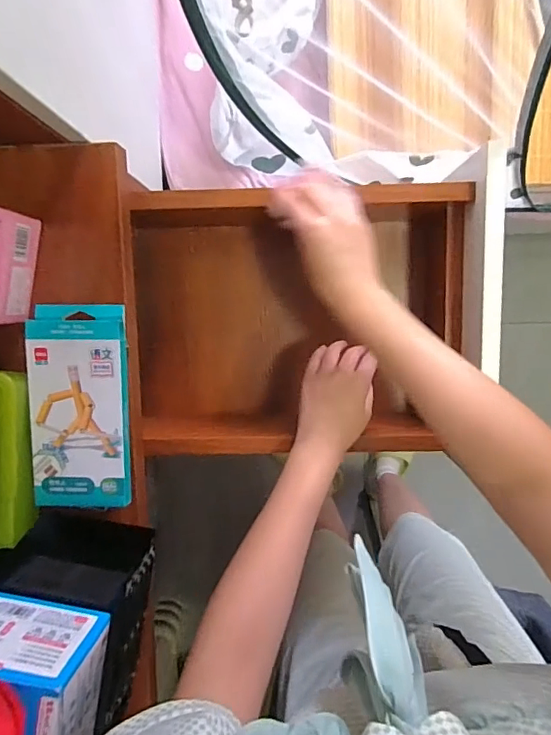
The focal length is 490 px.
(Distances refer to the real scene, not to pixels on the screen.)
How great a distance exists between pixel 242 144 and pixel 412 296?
0.926ft

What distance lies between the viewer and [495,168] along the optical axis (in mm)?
456

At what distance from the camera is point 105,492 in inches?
17.27

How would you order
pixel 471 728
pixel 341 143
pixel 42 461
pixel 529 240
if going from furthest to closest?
pixel 529 240 → pixel 341 143 → pixel 42 461 → pixel 471 728

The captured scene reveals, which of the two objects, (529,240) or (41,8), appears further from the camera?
(529,240)

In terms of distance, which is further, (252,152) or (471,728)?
(252,152)

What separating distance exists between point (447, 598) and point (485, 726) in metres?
0.404

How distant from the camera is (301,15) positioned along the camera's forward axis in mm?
614

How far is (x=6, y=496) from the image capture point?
0.406 m

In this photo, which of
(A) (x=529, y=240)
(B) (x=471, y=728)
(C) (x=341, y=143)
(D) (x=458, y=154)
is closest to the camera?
(B) (x=471, y=728)

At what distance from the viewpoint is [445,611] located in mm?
616

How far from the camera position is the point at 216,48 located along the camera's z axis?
397 millimetres

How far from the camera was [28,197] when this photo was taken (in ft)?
1.496

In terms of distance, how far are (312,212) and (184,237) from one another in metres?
0.228

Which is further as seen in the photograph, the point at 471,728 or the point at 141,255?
the point at 141,255

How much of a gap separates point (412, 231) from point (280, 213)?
214 millimetres

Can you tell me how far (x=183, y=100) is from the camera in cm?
69.0

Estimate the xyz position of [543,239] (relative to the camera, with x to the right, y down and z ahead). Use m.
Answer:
(0.796, -0.381, 1.440)

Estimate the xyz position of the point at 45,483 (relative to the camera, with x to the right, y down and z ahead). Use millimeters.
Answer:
(-208, 105, 439)

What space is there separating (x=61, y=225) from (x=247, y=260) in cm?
22.7

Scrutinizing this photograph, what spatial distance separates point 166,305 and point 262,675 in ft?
1.415

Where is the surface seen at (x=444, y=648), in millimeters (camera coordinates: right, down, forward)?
(164, 272, 470)

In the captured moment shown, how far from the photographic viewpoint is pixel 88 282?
0.460 metres
